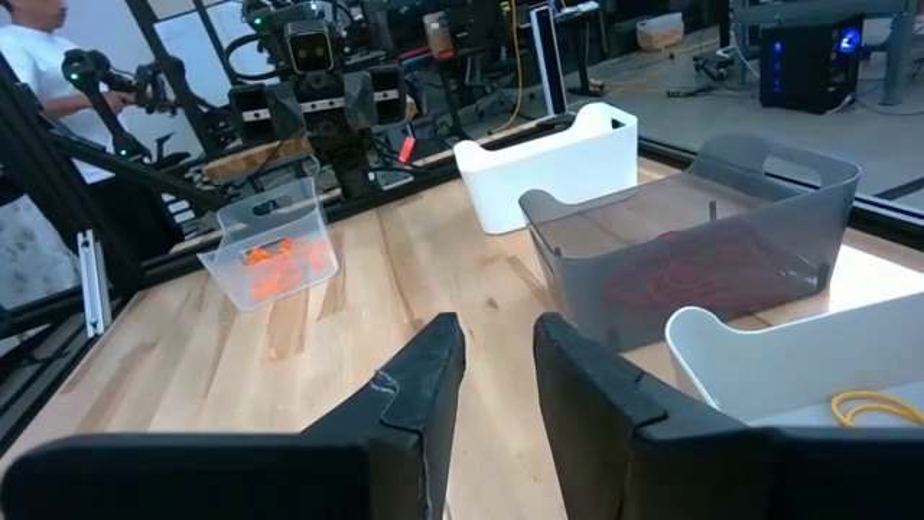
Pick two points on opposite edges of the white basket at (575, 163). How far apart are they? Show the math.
Actual size ≈ 17.9 cm
Opposite edges: (468, 191), (635, 142)
Size in pixels = √((635 - 468)² + (191 - 142)²) = 174 px
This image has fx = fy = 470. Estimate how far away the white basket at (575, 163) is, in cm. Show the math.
Depth = focal length · actual size / size in pixels = 470 · 17.9 / 174 = 48.4 cm
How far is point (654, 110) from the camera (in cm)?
349.8
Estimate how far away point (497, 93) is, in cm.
448.1
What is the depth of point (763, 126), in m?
2.705
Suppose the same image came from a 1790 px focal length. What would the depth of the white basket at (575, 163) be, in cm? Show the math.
Depth = focal length · actual size / size in pixels = 1790 · 17.9 / 174 = 184.1 cm
